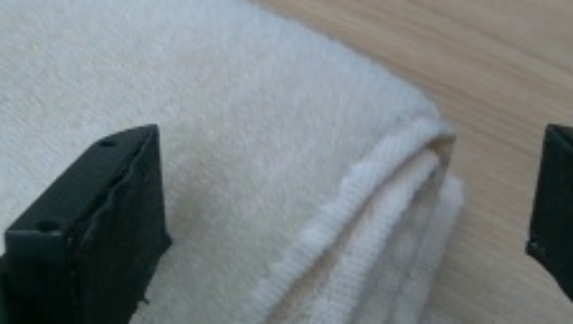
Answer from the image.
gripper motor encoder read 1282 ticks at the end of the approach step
How far apart, point to point, are the spot at (3, 1) and the stacked folds at (21, 74)? No need to be exact. Say it as you would aloud. Eighteen millimetres.
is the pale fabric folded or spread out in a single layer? folded up
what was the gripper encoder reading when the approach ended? 1282 ticks
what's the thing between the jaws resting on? The cream cloth is resting on a wood-grain surface.
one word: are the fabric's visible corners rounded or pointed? rounded
